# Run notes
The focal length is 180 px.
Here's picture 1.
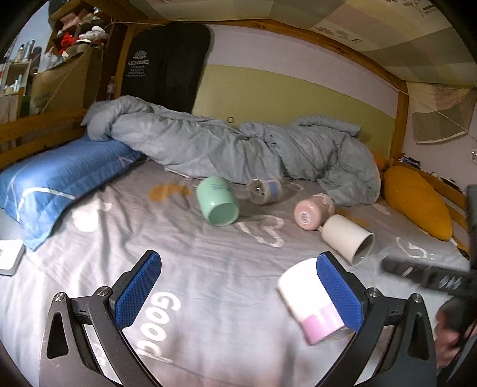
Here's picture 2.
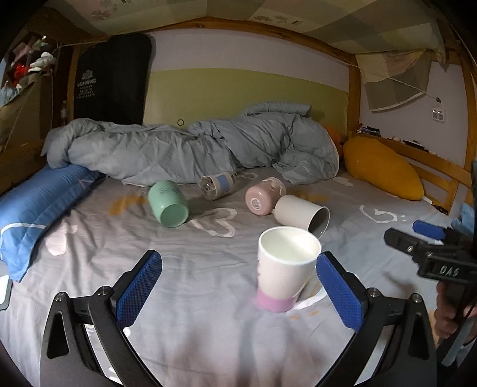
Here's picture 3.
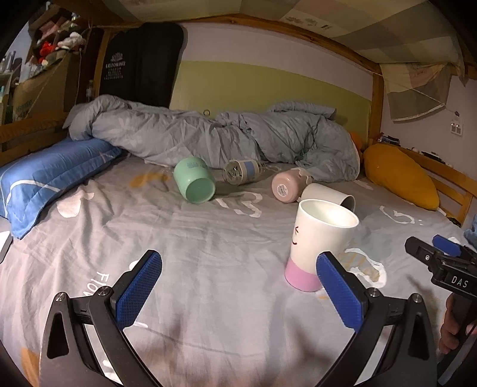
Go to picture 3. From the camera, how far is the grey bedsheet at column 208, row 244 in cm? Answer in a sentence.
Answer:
Along the camera's viewing axis, the grey bedsheet at column 208, row 244 is 27.4 cm out.
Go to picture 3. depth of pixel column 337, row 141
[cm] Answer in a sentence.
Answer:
The range from the camera to pixel column 337, row 141 is 84.6 cm.
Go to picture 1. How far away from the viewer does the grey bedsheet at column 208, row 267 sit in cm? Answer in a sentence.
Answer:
The depth at the grey bedsheet at column 208, row 267 is 27.7 cm.
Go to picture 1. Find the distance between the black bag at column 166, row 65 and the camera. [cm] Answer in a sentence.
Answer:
From the lens, the black bag at column 166, row 65 is about 79.0 cm away.
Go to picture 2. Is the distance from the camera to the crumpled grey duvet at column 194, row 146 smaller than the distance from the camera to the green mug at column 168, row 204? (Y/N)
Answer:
N
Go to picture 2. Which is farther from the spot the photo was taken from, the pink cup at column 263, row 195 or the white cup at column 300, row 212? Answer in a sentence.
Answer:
Of the two, the pink cup at column 263, row 195 and the white cup at column 300, row 212, the farther is the pink cup.
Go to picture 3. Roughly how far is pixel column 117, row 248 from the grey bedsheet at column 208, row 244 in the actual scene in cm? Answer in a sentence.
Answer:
The grey bedsheet at column 208, row 244 lies at a distance from pixel column 117, row 248 of about 14.2 cm.
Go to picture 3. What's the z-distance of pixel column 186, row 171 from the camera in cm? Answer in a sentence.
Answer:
The distance from the camera to pixel column 186, row 171 is 39.6 cm.
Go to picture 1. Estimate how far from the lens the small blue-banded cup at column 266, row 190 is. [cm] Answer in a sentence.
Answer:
The small blue-banded cup at column 266, row 190 sits 52.6 cm from the camera.
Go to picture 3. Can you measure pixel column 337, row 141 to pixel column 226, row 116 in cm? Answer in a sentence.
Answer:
The Euclidean distance from pixel column 337, row 141 to pixel column 226, row 116 measures 60.1 cm.
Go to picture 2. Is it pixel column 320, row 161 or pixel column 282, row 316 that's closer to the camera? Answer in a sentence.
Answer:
For pixel column 320, row 161 versus pixel column 282, row 316, closer to the camera is pixel column 282, row 316.
